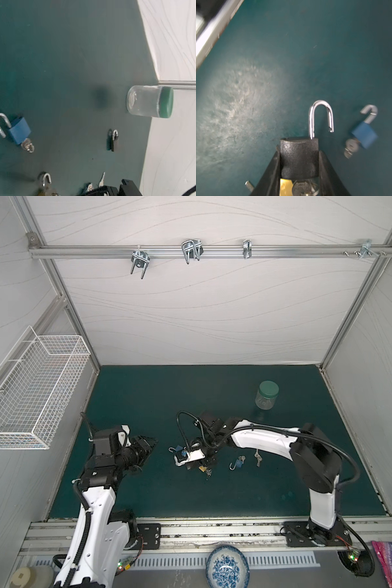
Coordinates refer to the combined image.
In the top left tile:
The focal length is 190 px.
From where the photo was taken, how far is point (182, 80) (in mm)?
963

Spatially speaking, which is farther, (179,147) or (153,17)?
(179,147)

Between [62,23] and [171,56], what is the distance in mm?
635

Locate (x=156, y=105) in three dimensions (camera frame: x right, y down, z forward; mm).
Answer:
(150, 21, 543)

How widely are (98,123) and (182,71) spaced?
61.1 cm

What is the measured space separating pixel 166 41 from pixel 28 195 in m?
0.692

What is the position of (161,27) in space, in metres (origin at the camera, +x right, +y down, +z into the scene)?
(0.207, -0.224, 0.709)

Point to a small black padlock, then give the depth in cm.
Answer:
(114, 140), 49.7 cm

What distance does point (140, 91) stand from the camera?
0.576 meters

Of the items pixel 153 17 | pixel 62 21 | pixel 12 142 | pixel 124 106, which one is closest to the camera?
pixel 12 142

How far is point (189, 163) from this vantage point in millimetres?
833

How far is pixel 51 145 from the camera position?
290 mm

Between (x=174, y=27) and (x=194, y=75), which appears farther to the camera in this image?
(x=194, y=75)

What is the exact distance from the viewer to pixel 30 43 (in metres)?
0.242

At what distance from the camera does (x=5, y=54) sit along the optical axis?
20.9 cm

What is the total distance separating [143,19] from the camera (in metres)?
0.695

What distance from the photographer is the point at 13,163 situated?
22.4 cm

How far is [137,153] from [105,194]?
20.82 inches
